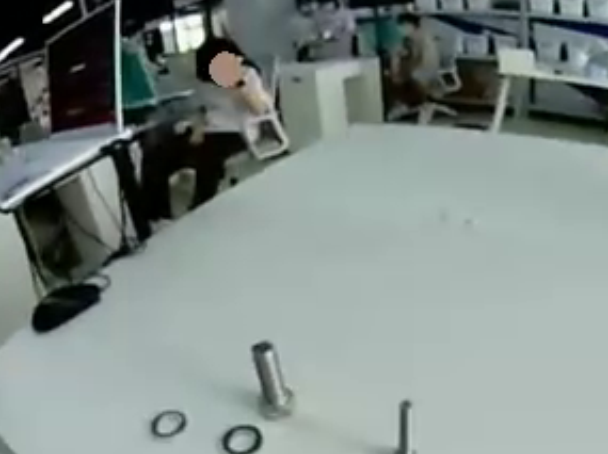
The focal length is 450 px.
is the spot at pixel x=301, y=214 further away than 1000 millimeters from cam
no
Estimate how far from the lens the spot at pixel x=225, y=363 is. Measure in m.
0.422 meters
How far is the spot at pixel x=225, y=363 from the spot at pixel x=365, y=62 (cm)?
393.2 centimeters
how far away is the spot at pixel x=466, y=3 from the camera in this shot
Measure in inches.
183.1 inches
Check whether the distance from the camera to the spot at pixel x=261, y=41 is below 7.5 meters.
yes
